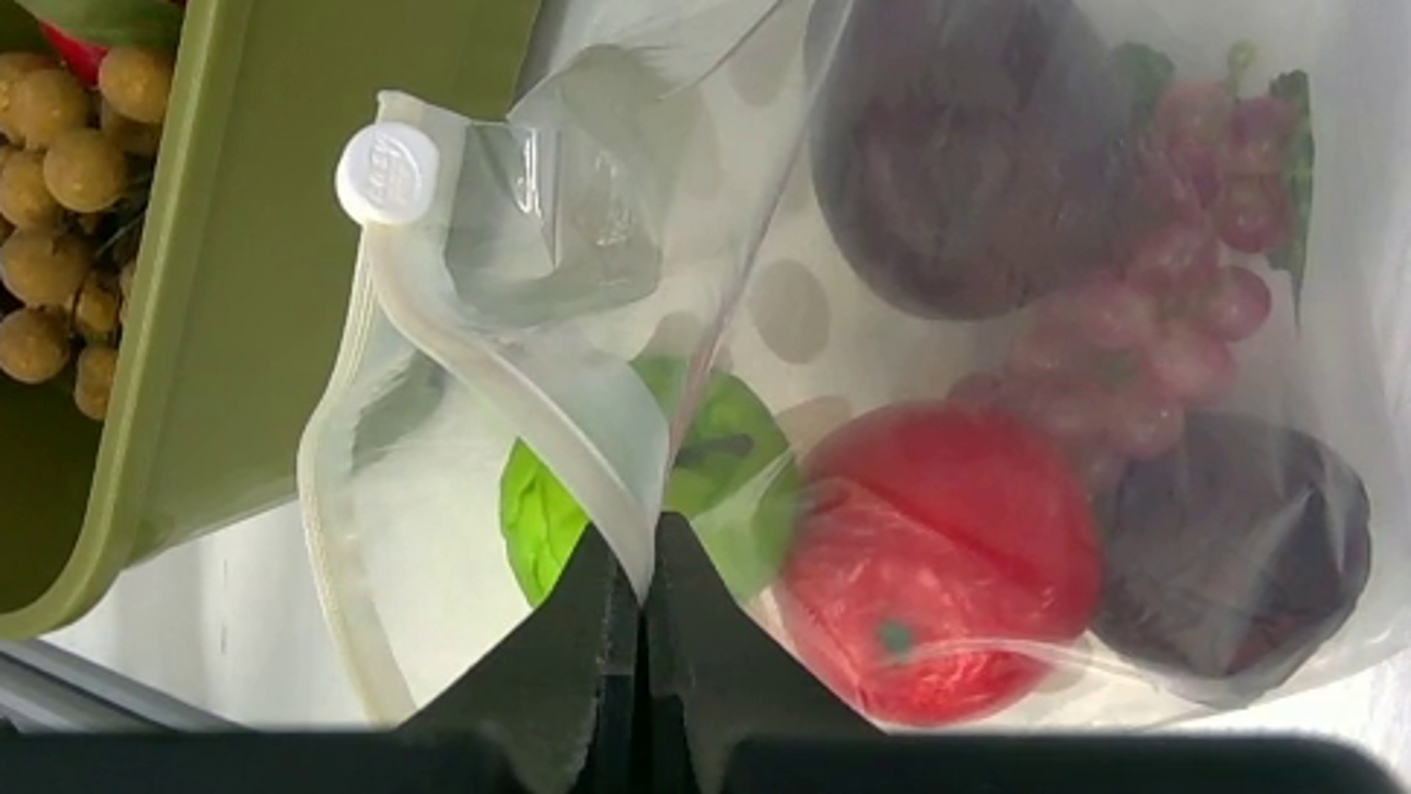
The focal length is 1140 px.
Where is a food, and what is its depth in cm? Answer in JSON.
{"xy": [944, 548], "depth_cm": 23.9}
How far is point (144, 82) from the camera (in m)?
0.334
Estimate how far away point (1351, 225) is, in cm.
29.1
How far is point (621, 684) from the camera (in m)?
0.091
